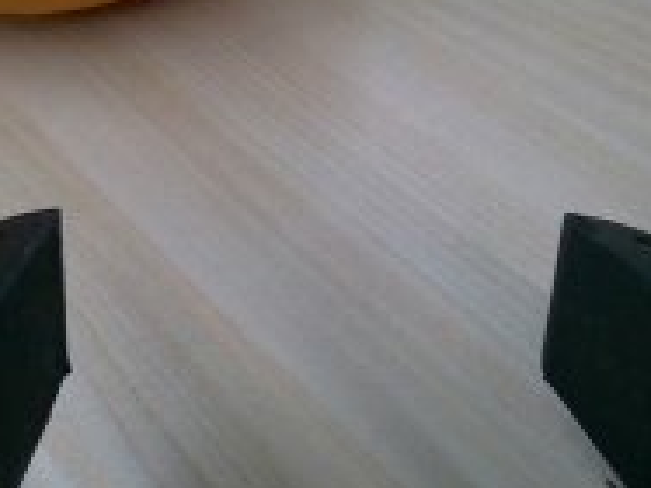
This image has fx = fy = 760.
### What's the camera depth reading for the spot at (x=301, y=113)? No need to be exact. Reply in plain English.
That's 167 millimetres.

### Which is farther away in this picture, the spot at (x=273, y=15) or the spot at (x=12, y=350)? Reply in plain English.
The spot at (x=273, y=15).

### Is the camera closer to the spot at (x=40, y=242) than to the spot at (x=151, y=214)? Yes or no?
yes

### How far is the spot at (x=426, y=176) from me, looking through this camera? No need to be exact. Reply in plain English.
157 millimetres from the camera.

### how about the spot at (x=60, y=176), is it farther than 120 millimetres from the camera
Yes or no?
yes

